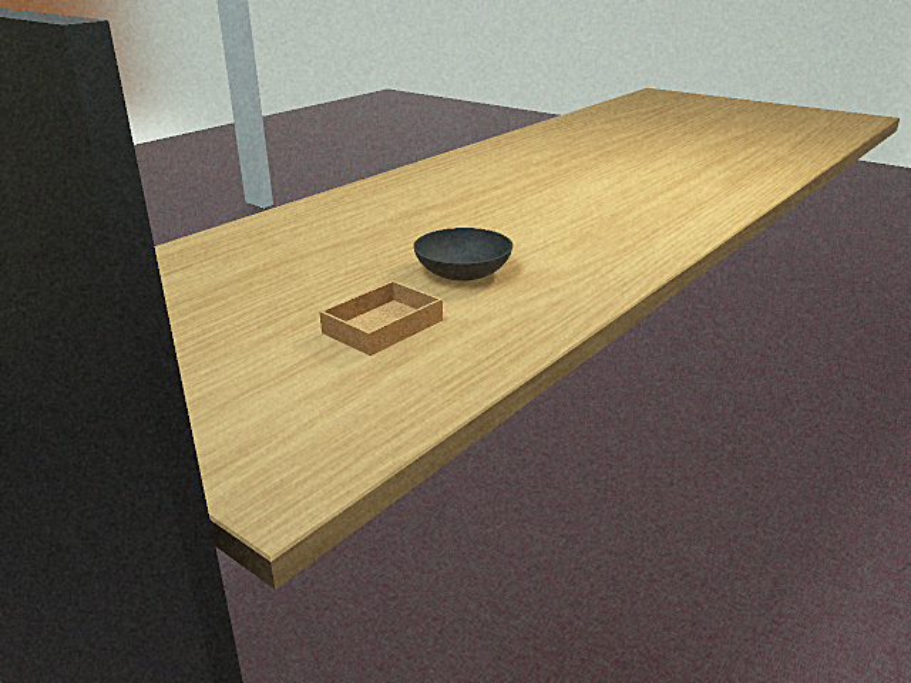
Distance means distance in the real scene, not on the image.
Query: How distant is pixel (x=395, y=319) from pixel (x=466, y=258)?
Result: About 18.5 cm
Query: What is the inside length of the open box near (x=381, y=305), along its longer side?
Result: About 10.0 cm
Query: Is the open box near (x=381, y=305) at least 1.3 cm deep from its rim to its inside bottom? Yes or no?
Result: Yes
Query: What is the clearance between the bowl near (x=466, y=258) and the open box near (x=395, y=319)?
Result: About 5.4 cm
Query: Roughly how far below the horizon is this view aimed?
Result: About 28°
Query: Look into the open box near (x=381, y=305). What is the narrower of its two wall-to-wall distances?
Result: About 7.1 cm
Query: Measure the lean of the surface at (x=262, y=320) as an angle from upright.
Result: About 90°
